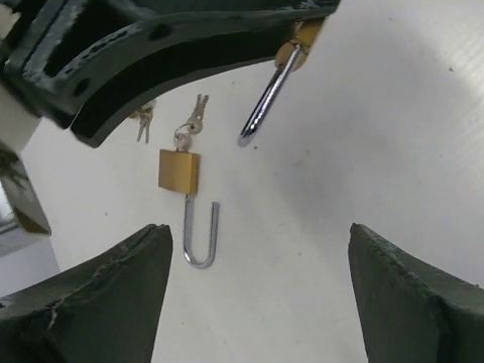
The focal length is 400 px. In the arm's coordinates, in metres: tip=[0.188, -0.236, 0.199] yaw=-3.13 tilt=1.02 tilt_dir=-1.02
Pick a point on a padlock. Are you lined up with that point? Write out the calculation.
Padlock: pixel (178, 175)
Where the gripper would land if it went straight down: (423, 202)
Gap right in the image ~ -0.260 m
Gap up in the image ~ 0.014 m
Image right, in the arm's axes = (cos(yaw), sin(yaw)) = (cos(-3.13), sin(-3.13)) = (-1.000, -0.012)
Image up, in the arm's axes = (-sin(yaw), cos(yaw)) = (0.012, -1.000)
Move = gap right * image right + gap up * image up = -0.260 * (-1.000, -0.012) + 0.014 * (0.012, -1.000) = (0.260, -0.011) m
Target = tip + move = (0.188, -0.236) + (0.260, -0.011) = (0.448, -0.247) m
Distance to move = sqrt(0.260**2 + (-0.011)**2) = 0.260 m
Lined up (within 0.02 m)? 0.260 >= 0.02, so no
